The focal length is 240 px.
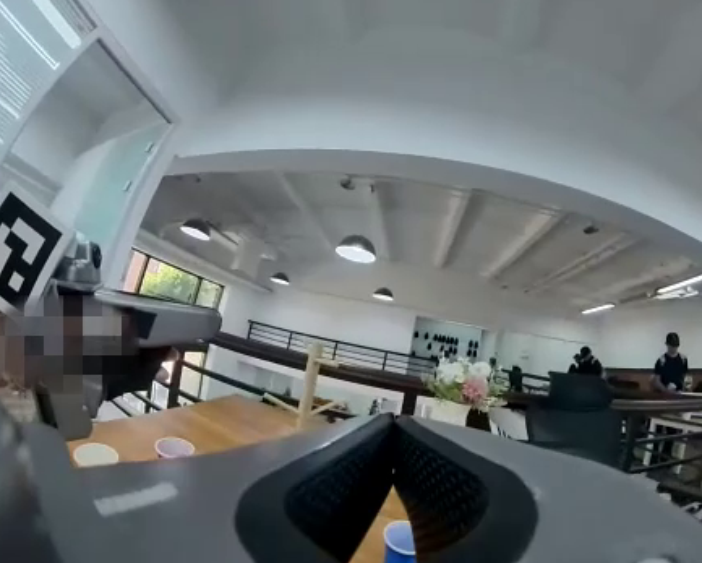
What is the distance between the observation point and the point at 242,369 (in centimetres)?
743.8

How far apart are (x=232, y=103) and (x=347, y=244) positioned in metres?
1.84

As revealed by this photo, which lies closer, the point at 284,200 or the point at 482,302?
the point at 284,200

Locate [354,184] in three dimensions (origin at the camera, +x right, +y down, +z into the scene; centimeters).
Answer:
(1.9, -116.9, 287.2)

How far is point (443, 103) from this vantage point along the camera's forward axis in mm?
1306

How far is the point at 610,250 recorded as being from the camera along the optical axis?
283.6 cm

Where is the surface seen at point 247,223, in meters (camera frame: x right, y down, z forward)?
(-2.386, -1.332, 5.507)

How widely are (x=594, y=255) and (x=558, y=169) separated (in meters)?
3.91

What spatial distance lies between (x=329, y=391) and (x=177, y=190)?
6267 mm

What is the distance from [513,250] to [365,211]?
3.13 meters

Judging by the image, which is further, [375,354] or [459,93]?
[375,354]

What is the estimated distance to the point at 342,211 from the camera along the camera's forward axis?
4.82 meters

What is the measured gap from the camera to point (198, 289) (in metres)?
6.21

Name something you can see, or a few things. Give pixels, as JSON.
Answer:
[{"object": "blue cup", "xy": [398, 547]}]

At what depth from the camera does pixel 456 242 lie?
16.449 feet

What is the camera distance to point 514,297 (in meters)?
5.84

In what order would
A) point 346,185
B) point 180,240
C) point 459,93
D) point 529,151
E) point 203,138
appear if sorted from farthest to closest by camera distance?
point 180,240 > point 346,185 > point 203,138 > point 459,93 > point 529,151

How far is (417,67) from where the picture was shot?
1.46 m
